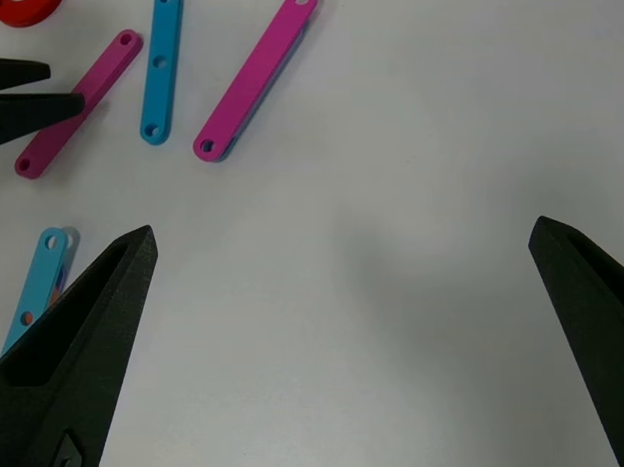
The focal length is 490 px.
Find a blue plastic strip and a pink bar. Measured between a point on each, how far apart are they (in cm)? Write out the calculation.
Blue plastic strip: pixel (164, 34), depth ≈ 33.4 cm
Pink bar: pixel (48, 143), depth ≈ 33.5 cm
Difference across the image ≈ 11.0 cm
Depth difference = 33.5 − 33.4 = 0.1 cm
Straight-line distance = √(difference across the image² + depth difference²) = √(11.0² + 0.1²) = 11.0 cm
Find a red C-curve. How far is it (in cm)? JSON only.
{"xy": [24, 12], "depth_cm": 37.0}
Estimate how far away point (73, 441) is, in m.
0.08
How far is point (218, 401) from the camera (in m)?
0.28
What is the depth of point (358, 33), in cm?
31.2
